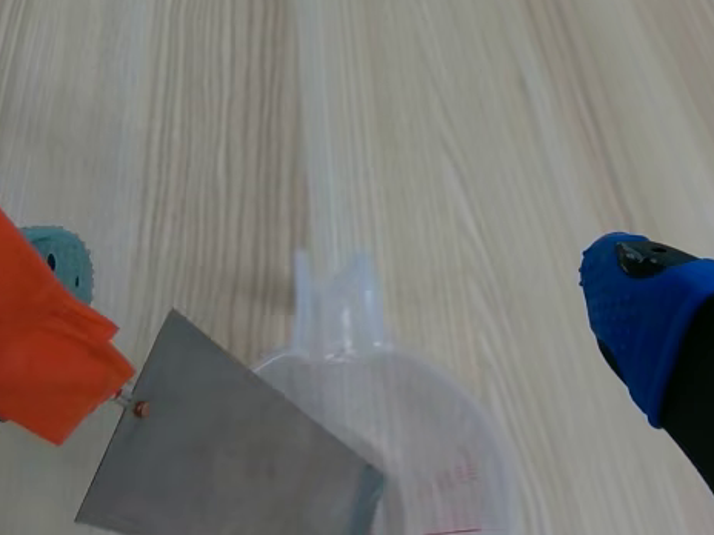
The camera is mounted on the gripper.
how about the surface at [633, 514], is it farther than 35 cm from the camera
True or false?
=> False.
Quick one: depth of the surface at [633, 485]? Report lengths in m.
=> It's about 0.262 m away.
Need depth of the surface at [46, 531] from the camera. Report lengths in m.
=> Close to 0.227 m.
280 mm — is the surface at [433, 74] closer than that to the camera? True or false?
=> False.
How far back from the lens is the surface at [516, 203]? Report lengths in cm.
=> Close to 32.0 cm.
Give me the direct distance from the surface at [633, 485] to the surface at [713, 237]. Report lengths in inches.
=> roughly 6.1 in
